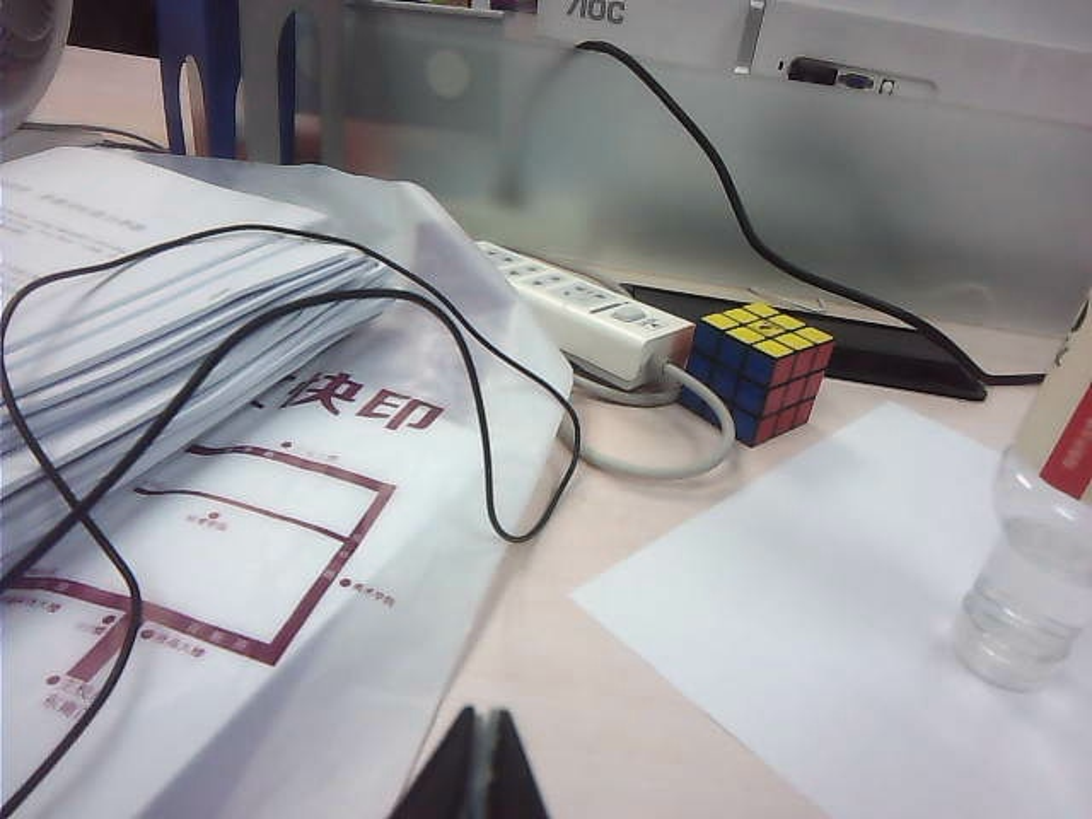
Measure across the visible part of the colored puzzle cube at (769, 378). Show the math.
Physical size ~ 7.7 cm
Edges: (691, 351), (815, 394)
Size in the image = sqrt((815 - 691)**2 + (394 - 351)**2) = 131 px
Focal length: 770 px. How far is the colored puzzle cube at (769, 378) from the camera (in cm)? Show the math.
Depth = focal length * physical size / size in the image = 770 * 7.7 / 131 = 45.3 cm
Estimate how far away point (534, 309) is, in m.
0.49
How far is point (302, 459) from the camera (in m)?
0.33
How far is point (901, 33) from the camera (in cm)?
68.6
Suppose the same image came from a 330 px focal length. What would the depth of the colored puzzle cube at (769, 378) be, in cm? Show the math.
Depth = focal length * physical size / size in the image = 330 * 7.7 / 131 = 19.4 cm
